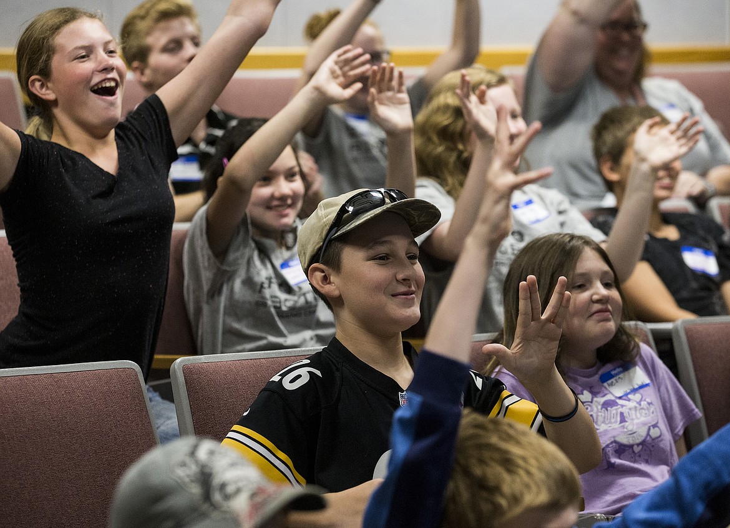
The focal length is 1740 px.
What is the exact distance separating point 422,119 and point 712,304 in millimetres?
1057

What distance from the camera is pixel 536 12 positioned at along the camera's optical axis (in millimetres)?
8578

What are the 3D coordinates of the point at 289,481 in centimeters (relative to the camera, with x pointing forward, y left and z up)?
(265, 12, -33)

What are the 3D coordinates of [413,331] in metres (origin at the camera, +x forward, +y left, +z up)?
(4.74, -0.13, -0.18)

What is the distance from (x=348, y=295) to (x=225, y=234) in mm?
1411

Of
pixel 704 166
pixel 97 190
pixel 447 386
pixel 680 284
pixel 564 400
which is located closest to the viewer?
pixel 447 386

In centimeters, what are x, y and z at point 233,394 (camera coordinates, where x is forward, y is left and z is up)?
(329, 25, -25)

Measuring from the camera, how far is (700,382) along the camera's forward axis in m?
4.13

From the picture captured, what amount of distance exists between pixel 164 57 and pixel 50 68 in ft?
5.86

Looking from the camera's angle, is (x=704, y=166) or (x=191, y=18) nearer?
(x=191, y=18)

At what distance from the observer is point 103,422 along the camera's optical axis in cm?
311

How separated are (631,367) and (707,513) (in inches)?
72.6

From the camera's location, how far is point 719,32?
8945mm

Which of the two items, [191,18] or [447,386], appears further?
[191,18]

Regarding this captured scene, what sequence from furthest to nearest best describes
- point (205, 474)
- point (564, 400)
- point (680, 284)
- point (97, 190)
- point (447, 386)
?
point (680, 284)
point (97, 190)
point (564, 400)
point (447, 386)
point (205, 474)

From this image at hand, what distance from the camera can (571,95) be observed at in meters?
6.69

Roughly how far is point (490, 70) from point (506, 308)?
1727 millimetres

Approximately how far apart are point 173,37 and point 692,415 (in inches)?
93.0

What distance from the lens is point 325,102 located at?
4340mm

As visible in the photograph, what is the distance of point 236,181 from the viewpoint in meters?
4.27

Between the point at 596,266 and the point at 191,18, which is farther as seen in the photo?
the point at 191,18

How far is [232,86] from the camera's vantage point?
22.8 ft

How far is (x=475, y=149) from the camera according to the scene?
15.7 feet
